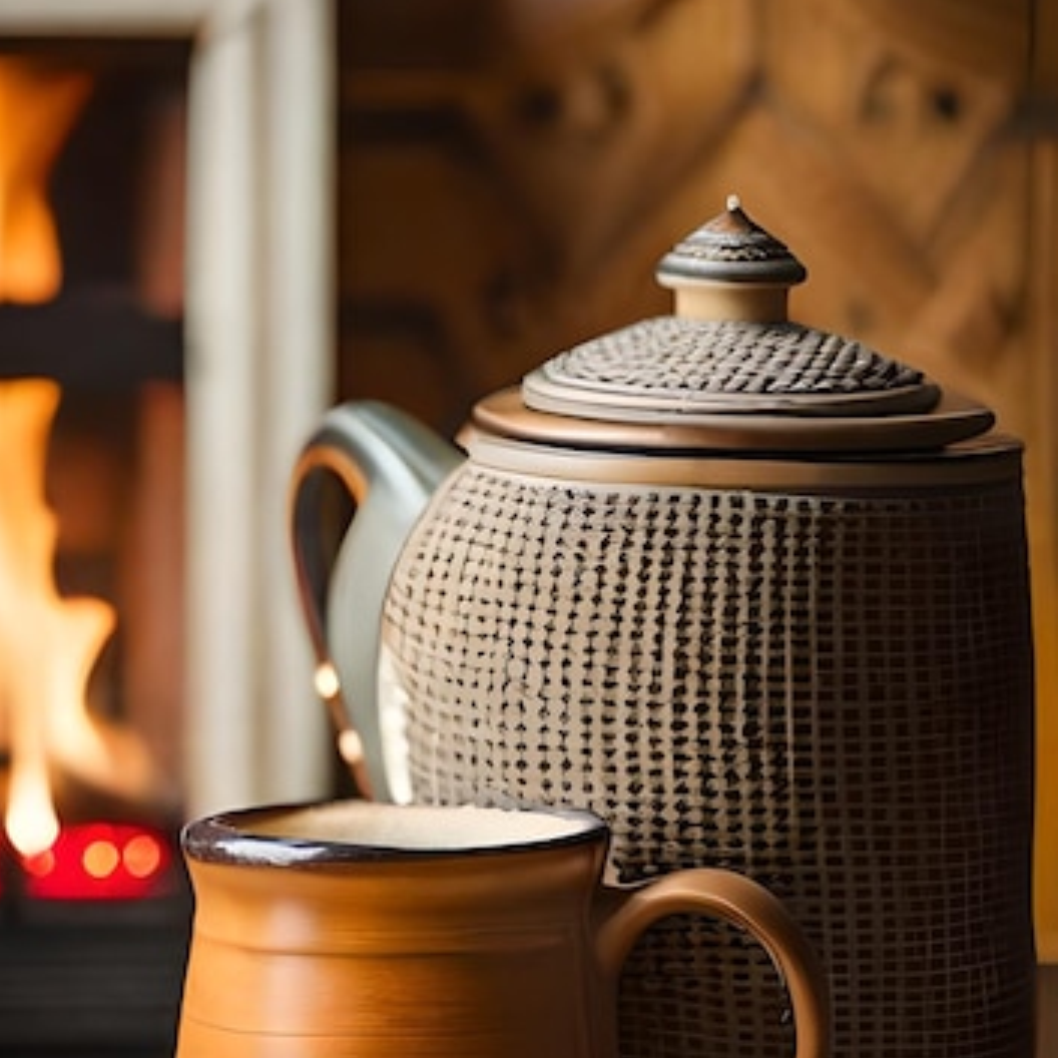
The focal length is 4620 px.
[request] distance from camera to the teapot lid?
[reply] Approximately 96.2 cm.
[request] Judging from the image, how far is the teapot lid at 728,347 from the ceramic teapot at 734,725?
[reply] Approximately 8.3 cm.
